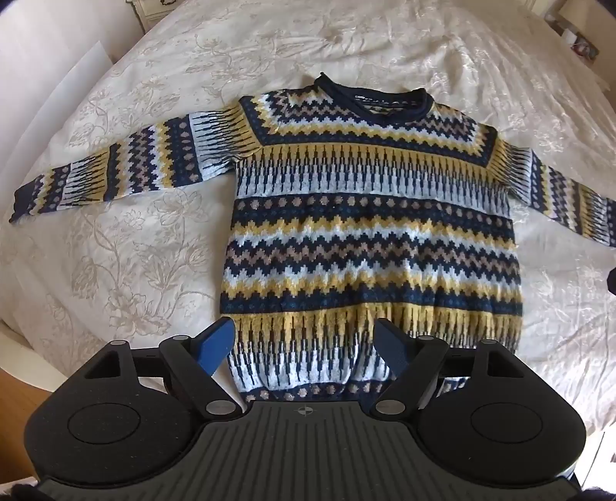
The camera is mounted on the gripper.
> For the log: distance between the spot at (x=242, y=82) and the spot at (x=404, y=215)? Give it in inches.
14.1 in
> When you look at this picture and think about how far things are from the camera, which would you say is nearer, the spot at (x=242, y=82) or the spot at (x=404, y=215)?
the spot at (x=404, y=215)
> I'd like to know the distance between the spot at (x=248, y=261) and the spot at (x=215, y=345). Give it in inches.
8.3 in
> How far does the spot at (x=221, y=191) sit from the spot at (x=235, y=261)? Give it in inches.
4.3 in
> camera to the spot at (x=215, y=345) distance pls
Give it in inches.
4.4 in
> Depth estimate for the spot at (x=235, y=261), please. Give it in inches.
12.4 in
